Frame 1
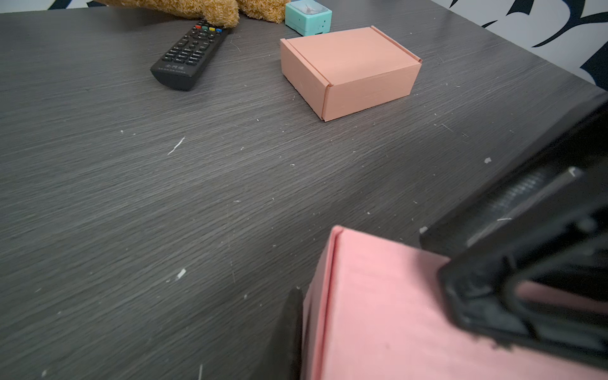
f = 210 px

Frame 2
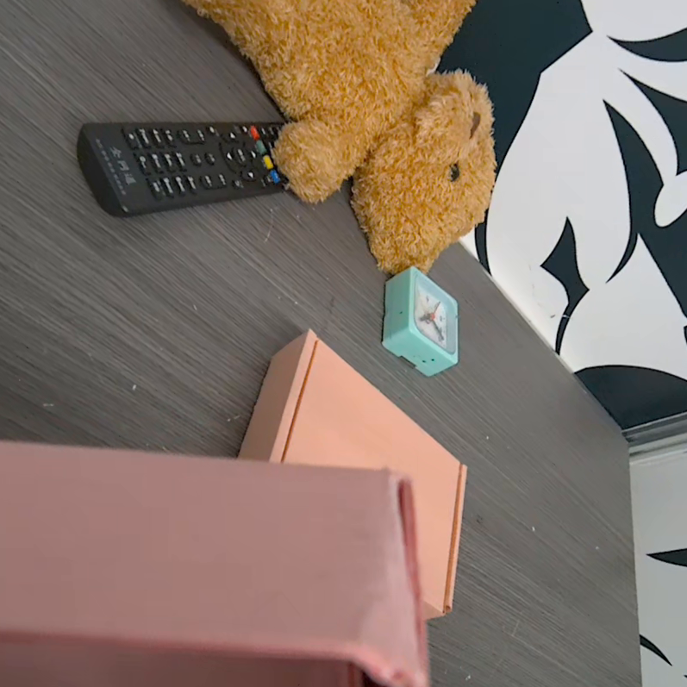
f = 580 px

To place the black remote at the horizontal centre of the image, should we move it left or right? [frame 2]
right
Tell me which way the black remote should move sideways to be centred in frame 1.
right
